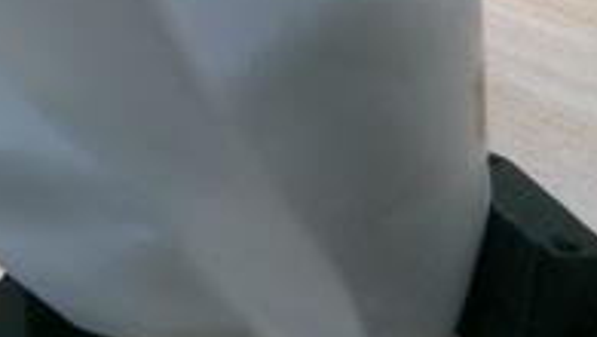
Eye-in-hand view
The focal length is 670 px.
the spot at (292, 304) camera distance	67 mm
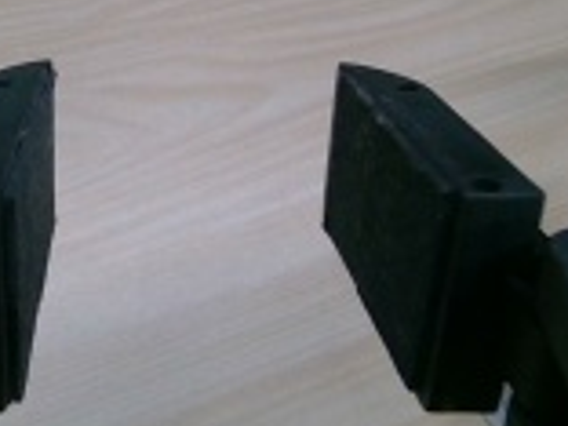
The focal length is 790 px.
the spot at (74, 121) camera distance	281 mm
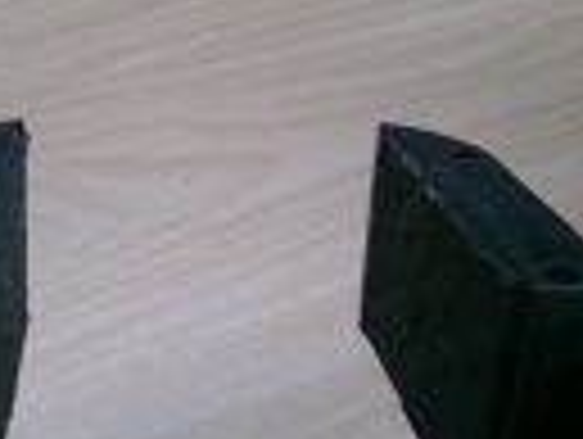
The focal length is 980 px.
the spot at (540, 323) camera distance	82 mm
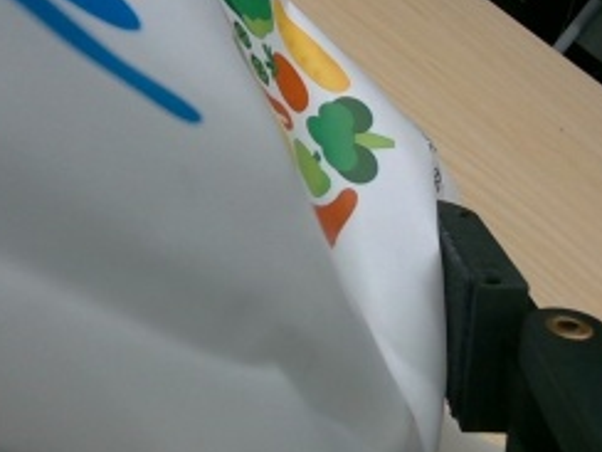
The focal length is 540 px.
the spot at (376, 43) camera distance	367 mm
